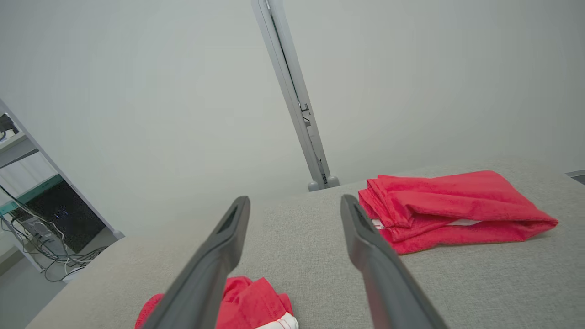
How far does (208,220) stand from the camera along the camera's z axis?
0.559 meters

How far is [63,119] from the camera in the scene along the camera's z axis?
0.787 m

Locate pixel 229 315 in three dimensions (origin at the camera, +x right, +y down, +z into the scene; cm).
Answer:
(-6.8, 14.6, 24.3)

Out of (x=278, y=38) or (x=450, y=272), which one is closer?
(x=450, y=272)

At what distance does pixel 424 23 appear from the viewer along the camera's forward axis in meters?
0.545

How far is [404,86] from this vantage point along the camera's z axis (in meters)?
0.625

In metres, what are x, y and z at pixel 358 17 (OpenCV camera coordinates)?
(0.167, -0.416, 0.563)

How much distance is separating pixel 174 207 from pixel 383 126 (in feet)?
2.810

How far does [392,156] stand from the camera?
0.734 metres

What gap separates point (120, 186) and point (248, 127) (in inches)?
24.45

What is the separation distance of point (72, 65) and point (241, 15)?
22.76 inches

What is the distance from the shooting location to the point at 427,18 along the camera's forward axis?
53.9 centimetres

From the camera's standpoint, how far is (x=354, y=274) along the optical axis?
288 millimetres

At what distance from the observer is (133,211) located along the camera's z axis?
3.212 ft

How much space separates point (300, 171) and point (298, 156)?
0.057 m

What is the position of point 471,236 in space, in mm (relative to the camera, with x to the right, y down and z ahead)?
(221, 68, 273)

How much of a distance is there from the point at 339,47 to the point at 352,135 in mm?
253

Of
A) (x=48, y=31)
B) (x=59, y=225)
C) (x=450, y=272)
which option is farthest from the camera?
(x=59, y=225)

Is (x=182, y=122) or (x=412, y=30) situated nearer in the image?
(x=412, y=30)

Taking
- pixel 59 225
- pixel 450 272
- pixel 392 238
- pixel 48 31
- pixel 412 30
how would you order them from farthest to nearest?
pixel 59 225 → pixel 48 31 → pixel 412 30 → pixel 392 238 → pixel 450 272

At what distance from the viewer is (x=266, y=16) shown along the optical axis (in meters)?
0.589

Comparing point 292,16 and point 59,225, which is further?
point 59,225

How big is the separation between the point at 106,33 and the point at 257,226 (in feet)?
2.396
